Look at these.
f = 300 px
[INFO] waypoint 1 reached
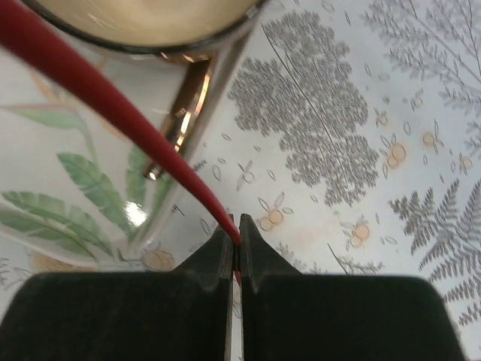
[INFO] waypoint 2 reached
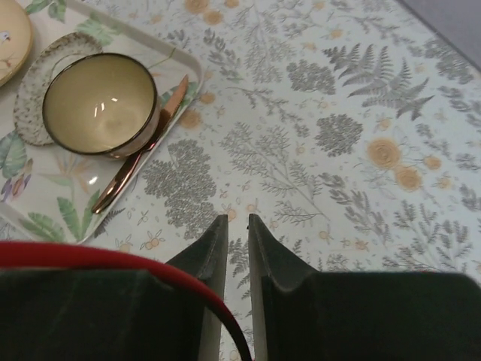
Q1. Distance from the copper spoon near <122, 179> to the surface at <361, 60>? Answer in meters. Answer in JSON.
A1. {"result_m": 0.358}

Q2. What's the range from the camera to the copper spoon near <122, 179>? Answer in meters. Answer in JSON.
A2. {"result_m": 0.365}

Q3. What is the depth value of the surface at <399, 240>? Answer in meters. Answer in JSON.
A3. {"result_m": 0.329}

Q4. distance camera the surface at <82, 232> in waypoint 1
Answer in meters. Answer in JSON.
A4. {"result_m": 0.179}

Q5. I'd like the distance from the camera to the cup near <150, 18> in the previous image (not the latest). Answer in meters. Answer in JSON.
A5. {"result_m": 0.168}

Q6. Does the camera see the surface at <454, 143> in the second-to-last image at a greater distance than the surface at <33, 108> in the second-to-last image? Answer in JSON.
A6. {"result": true}

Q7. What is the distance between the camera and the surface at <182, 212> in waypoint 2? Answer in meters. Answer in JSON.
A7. {"result_m": 0.356}

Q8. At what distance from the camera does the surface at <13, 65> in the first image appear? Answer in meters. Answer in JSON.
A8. {"result_m": 0.171}

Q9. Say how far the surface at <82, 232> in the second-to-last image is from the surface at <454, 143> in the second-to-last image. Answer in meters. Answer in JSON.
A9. {"result_m": 0.255}

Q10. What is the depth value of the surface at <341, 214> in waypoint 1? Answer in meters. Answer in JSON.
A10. {"result_m": 0.199}

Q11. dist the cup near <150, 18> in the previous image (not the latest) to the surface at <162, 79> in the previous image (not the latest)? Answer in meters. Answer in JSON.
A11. {"result_m": 0.033}

